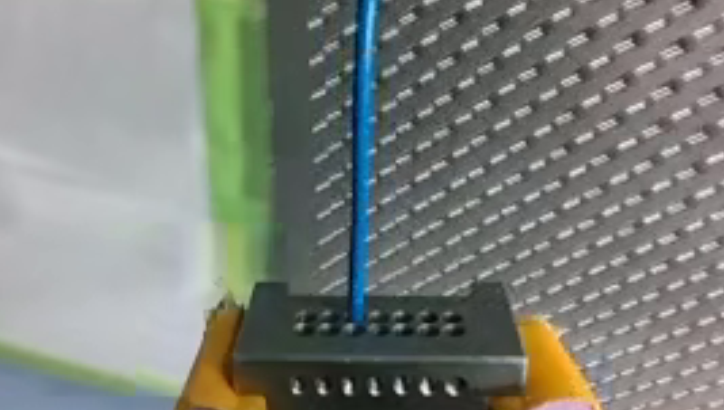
The distance from the camera to the surface at [397, 161] is 17.5 inches.
The direct distance between the surface at [164, 232] and the surface at [397, 161] works out to 7.4 inches.
Checking the surface at [150, 42] against the surface at [500, 25], the one with less depth is the surface at [500, 25].
From the viewpoint of this photo, the surface at [324, 104] is 17.3 inches away.
The surface at [687, 229] sits 16.1 inches from the camera.
The distance between the lens and the surface at [454, 39] is 15.4 inches.
